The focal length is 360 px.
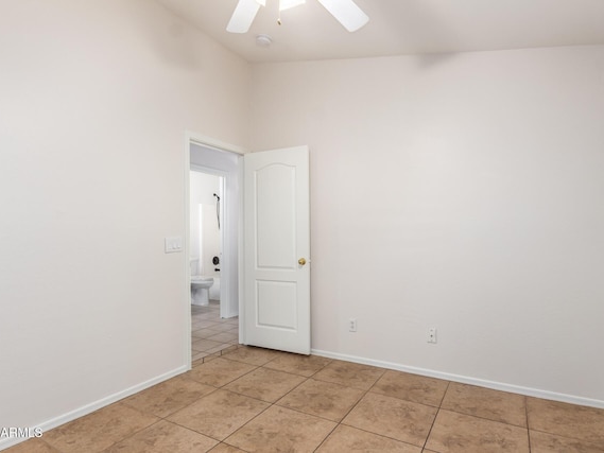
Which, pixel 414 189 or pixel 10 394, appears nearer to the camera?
pixel 10 394

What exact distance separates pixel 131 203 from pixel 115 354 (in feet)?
3.62

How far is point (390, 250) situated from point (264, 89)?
2149 millimetres

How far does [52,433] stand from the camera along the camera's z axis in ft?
7.19

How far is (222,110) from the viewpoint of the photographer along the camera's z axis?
3560 mm

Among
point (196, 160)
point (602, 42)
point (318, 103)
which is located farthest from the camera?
point (196, 160)

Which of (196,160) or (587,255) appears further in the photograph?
(196,160)

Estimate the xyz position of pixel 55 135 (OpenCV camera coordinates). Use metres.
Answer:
(-1.54, -0.57, 2.27)

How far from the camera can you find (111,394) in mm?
2575

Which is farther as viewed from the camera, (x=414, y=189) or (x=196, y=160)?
(x=196, y=160)

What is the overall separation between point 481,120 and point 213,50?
248cm

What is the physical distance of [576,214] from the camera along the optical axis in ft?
8.49

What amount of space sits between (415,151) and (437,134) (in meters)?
0.22

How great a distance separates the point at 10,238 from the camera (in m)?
2.07

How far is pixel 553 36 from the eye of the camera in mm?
2517

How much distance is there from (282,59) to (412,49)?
1.30m

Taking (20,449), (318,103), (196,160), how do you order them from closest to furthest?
(20,449) → (318,103) → (196,160)

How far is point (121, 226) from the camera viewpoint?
2.64 metres

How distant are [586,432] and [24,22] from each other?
4.20 m

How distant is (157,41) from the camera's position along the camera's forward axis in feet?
9.47

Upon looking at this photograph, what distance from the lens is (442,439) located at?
2135 mm

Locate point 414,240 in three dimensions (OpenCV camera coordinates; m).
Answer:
(0.98, 0.12, 3.12)

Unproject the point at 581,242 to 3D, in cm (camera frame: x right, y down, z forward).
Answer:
(202, 12, 258)
